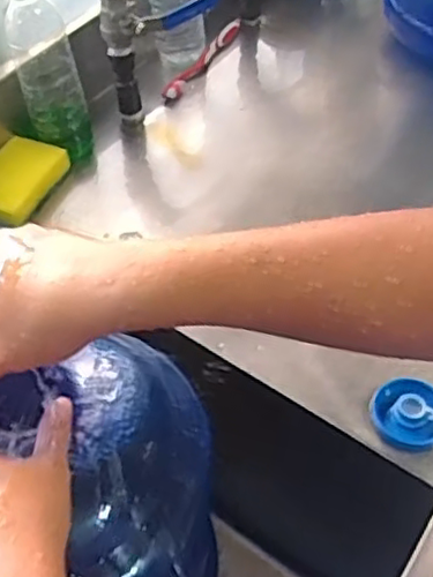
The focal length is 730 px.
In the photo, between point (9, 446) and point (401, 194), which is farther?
point (401, 194)

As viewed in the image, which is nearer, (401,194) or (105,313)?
(105,313)

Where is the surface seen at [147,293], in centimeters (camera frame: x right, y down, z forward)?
(-3.5, 0.1, 37.2)

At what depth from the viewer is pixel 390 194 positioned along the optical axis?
75.5 cm

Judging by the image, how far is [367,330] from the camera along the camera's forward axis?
0.378 m

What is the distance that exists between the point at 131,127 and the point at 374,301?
541 millimetres

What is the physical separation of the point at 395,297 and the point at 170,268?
112 mm

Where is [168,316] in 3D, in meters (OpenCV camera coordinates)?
(-0.025, 0.012, 0.379)

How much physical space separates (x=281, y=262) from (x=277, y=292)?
0.015 m

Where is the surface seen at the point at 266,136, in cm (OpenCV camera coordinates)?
(5.6, -17.3, 80.2)

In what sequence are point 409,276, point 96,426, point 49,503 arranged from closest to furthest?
1. point 409,276
2. point 49,503
3. point 96,426

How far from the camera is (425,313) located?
1.200ft

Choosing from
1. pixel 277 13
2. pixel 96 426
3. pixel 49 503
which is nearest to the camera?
pixel 49 503

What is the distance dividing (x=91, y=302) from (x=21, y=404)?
0.119 meters

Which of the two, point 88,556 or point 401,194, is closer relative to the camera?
point 88,556

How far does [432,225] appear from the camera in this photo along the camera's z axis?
368 millimetres

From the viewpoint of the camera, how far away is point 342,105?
0.873 meters

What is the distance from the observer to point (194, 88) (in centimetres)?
88.6

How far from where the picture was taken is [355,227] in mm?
381

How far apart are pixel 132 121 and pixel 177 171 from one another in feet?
0.319

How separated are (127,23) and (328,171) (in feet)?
0.860

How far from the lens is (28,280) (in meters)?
0.387

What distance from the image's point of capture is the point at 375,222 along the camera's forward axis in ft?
1.245
